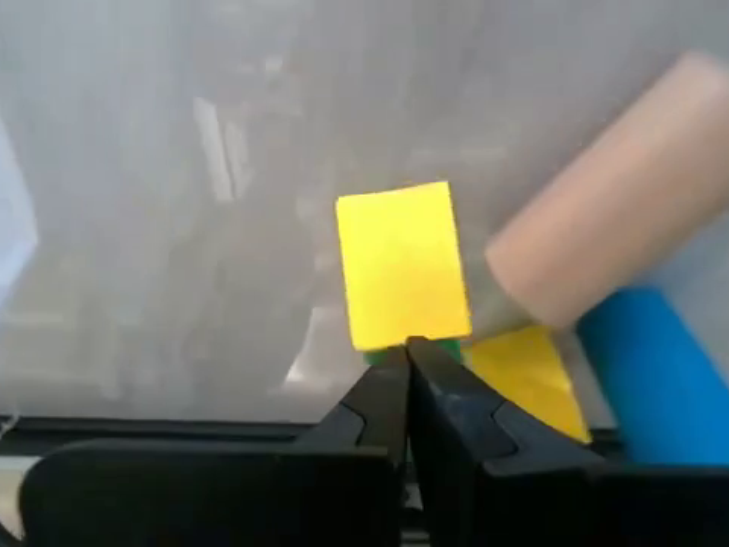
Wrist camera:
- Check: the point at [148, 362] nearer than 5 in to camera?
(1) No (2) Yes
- 1
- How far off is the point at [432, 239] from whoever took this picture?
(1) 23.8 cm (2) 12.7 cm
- 2
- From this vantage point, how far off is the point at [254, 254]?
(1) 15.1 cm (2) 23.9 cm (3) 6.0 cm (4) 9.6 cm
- 1
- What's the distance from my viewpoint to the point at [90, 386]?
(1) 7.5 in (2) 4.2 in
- 1
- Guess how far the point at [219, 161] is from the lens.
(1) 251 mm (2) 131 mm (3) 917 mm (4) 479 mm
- 2
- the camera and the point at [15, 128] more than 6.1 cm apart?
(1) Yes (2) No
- 1
